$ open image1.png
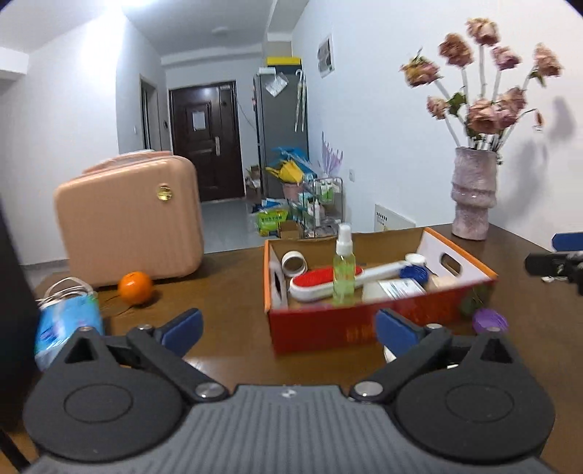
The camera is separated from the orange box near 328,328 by 0.30 metres.
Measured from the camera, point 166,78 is 3.71 metres away.
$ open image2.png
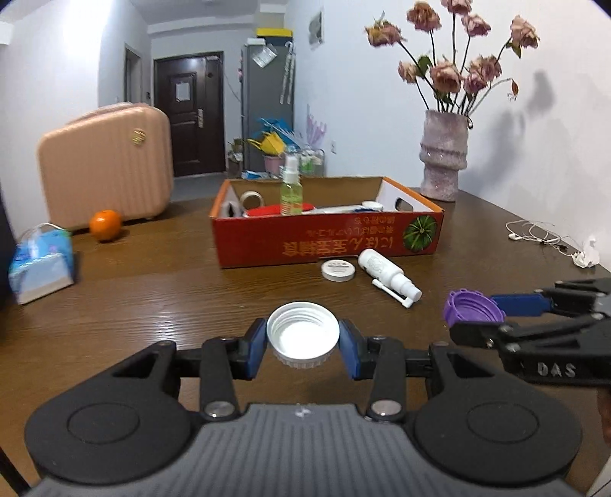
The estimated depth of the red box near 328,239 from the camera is 0.37 metres.
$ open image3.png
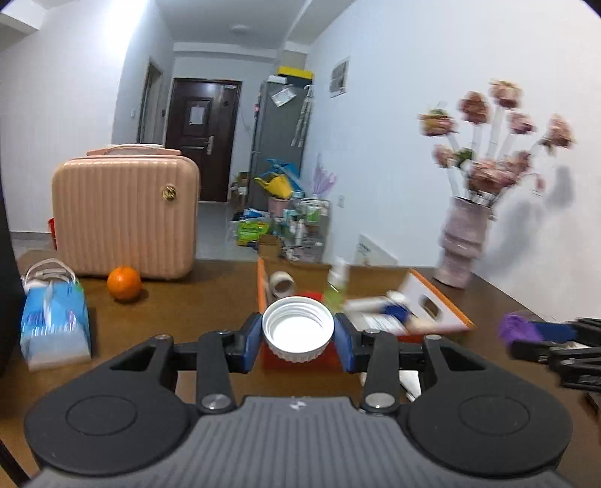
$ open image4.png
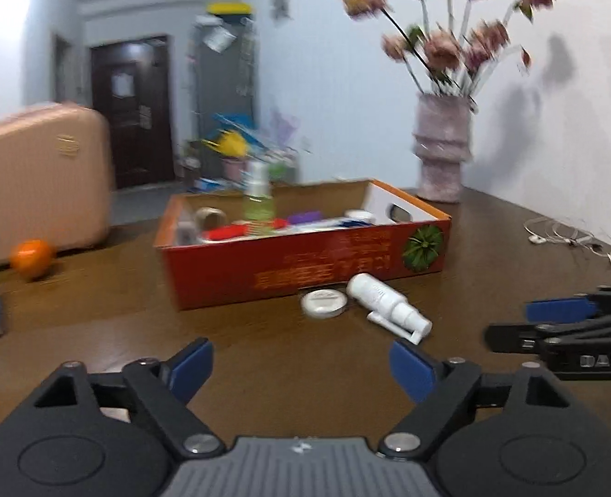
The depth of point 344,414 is 0.22 metres.
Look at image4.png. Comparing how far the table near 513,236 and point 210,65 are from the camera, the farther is point 210,65.
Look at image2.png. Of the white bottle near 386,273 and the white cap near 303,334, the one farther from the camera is the white bottle.
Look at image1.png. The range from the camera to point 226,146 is 4.42 metres.
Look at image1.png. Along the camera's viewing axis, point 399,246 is 0.52 metres out.
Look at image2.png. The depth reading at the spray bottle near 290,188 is 0.42 metres.
